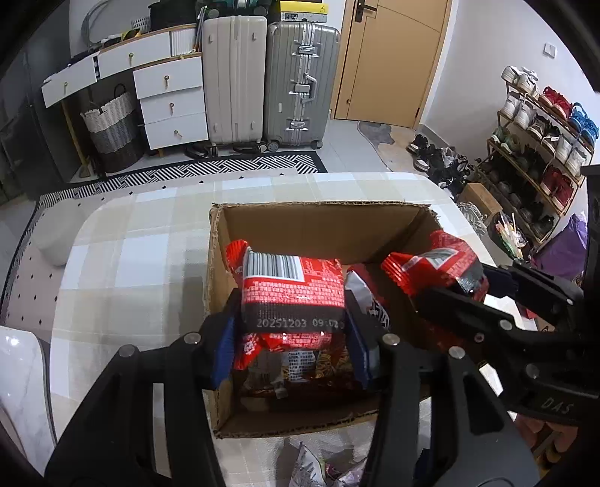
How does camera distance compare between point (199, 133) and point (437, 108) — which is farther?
point (437, 108)

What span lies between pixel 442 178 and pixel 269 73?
57.12 inches

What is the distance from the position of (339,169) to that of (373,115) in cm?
128.0

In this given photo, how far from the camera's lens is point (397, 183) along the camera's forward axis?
0.385 metres

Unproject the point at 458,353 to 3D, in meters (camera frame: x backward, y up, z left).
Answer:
(-0.061, -0.042, -0.060)

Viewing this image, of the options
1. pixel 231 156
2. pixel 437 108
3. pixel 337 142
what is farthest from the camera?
pixel 437 108

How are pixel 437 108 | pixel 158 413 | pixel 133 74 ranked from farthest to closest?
pixel 437 108 → pixel 133 74 → pixel 158 413

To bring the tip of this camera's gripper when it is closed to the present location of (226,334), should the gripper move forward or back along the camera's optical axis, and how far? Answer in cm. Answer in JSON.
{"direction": "back", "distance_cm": 5.0}

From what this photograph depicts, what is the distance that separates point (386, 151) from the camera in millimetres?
1688

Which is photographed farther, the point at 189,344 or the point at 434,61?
the point at 434,61

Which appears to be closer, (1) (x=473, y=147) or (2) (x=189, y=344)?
(2) (x=189, y=344)

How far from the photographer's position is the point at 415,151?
176.9 centimetres

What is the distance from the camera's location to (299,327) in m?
0.092

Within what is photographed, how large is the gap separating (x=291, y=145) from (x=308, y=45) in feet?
2.105

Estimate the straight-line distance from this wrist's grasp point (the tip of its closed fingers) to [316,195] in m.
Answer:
0.222

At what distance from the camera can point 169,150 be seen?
1.303 meters

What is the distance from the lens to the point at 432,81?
1.861 m

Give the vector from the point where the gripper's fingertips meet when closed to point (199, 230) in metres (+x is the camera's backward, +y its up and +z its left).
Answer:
(-0.133, 0.043, 0.113)

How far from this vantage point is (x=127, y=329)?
0.575 ft

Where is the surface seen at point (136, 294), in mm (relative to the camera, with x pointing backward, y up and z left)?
(-201, -60, 167)

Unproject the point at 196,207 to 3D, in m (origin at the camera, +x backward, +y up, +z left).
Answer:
(-0.288, 0.040, 0.128)

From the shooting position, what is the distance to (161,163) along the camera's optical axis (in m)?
1.211

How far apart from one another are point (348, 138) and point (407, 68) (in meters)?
1.229

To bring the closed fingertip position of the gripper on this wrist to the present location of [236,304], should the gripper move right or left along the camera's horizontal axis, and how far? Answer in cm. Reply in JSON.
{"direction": "left", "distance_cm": 2.6}

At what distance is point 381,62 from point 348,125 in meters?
0.788

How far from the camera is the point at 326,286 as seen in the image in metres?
0.107

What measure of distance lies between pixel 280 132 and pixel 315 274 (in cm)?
132.8
